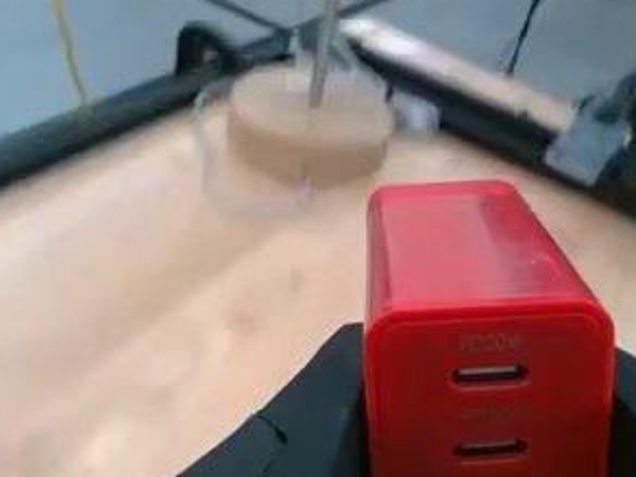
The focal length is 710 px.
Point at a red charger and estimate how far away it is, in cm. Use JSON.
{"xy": [491, 332], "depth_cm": 7.5}
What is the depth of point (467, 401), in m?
0.077
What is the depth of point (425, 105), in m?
0.667
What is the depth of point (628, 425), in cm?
7.6
